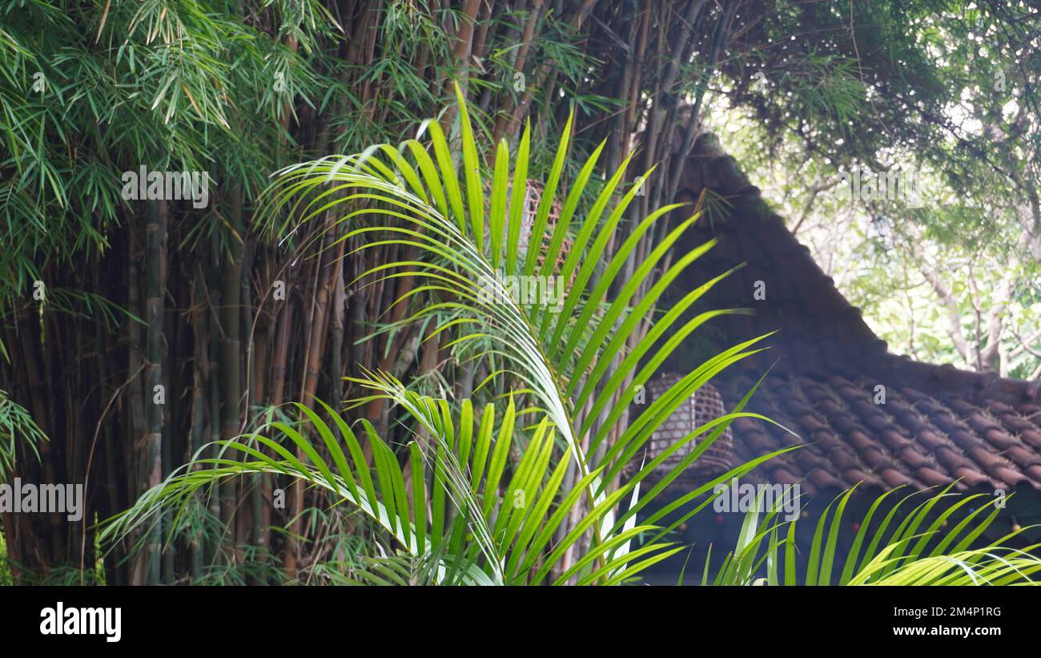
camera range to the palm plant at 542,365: 323.1 centimetres
